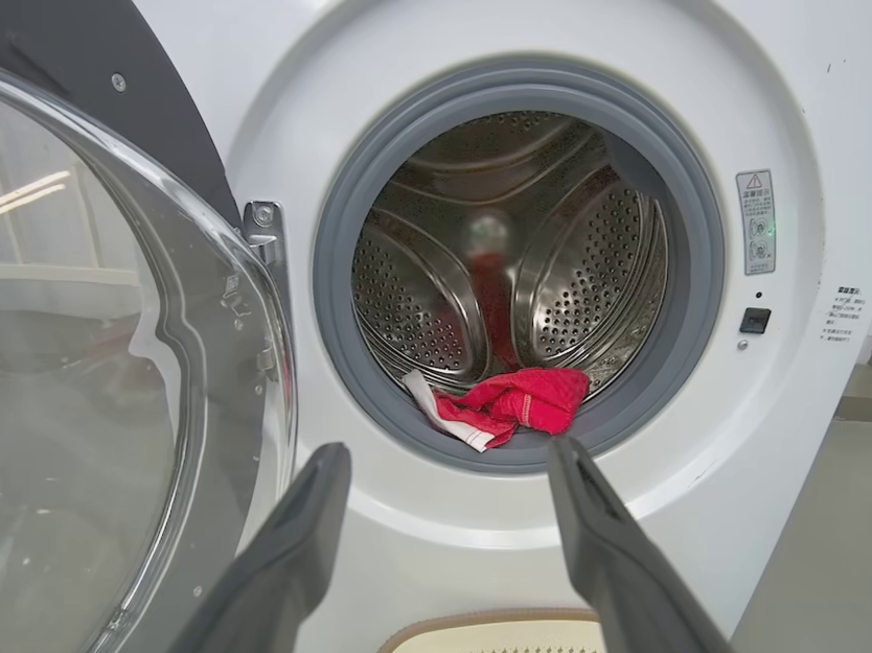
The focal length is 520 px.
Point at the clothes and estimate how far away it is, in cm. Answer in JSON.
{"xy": [506, 402], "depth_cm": 49.3}
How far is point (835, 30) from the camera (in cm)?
31.4
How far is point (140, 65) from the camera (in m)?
0.223
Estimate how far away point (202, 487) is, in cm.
29.9
